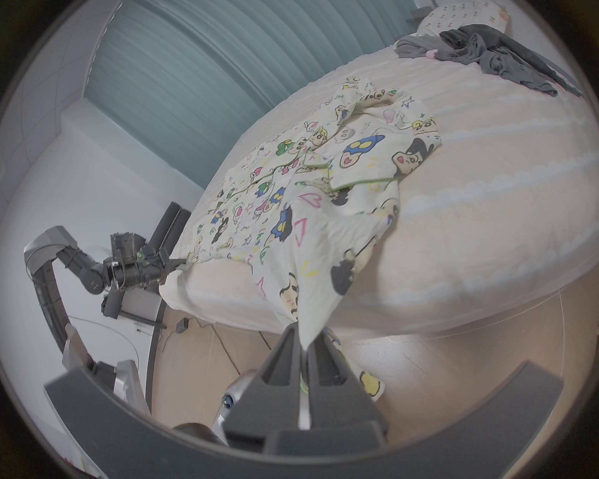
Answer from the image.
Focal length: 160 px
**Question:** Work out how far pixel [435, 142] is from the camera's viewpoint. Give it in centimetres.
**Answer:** 12.1 cm from the camera.

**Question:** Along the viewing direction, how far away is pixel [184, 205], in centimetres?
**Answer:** Roughly 199.5 cm from the viewpoint.

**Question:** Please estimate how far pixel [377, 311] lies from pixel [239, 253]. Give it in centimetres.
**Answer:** Close to 19.9 cm.

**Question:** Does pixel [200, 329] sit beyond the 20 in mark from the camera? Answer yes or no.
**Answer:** Yes

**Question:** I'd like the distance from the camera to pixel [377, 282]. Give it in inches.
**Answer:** Roughly 4.8 in.

